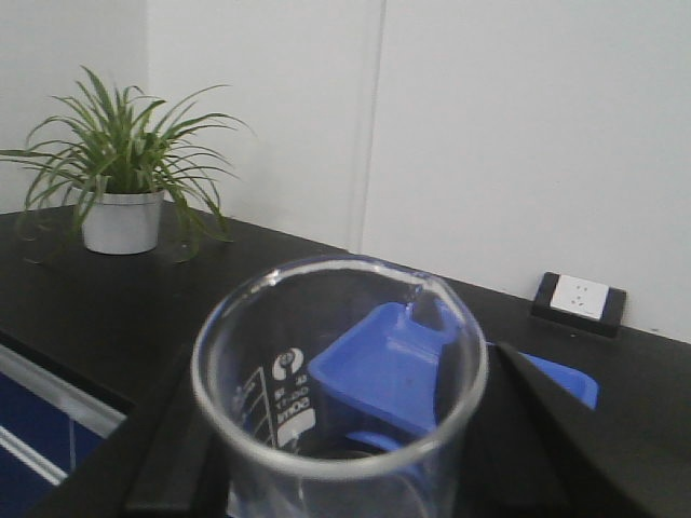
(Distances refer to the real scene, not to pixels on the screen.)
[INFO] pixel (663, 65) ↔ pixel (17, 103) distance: 141 cm
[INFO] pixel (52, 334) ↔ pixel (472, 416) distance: 84 cm
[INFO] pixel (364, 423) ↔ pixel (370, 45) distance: 119 cm
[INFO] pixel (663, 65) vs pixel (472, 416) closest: pixel (472, 416)
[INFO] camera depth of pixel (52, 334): 79 cm
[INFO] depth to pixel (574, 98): 102 cm
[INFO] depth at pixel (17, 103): 131 cm
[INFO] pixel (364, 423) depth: 13 cm
